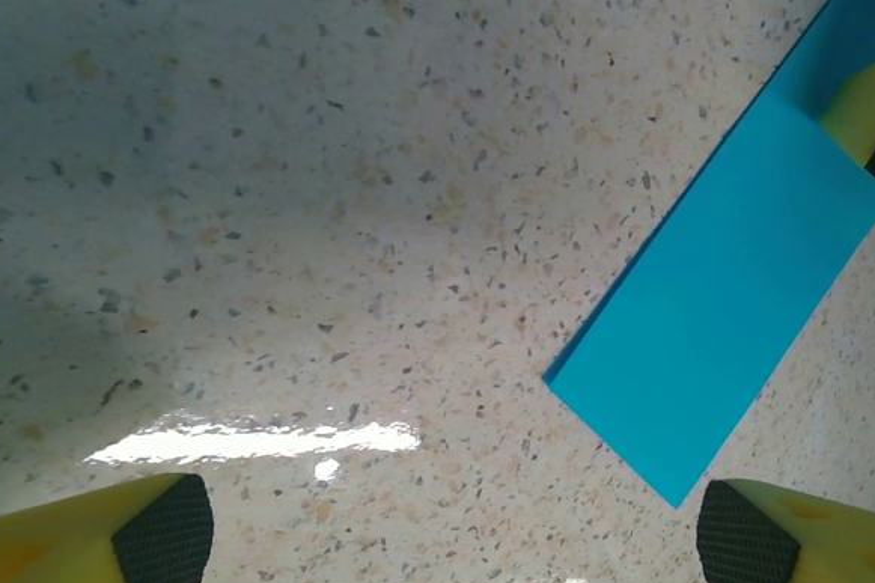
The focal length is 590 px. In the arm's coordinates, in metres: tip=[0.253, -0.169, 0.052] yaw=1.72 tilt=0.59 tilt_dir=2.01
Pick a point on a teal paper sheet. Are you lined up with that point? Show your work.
Teal paper sheet: at (689, 335)
Where the gripper would land: (347, 394)
Error right in the image ≈ 0.115 m
Error up in the image ≈ -0.011 m, ignoring height (the point only appears above the landing spot because of the viewpoint)
Image right, in the arm's axes = (cos(yaw), sin(yaw)) = (cos(1.72), sin(1.72)) = (-0.149, 0.989)
Image up, in the arm's axes = (-sin(yaw), cos(yaw)) = (-0.989, -0.149)
Move = error right × image right + error up × image up = 0.115 × (-0.149, 0.989) + (-0.011) × (-0.989, -0.149) = (-0.006, 0.115) m
New position = tip + move = (0.253, -0.169) + (-0.006, 0.115) = (0.247, -0.054) m
Distance to move = √((-0.006)² + 0.115²) = 0.115 m
Lined up (within 0.02 m)? 0.115 ≥ 0.02, so no
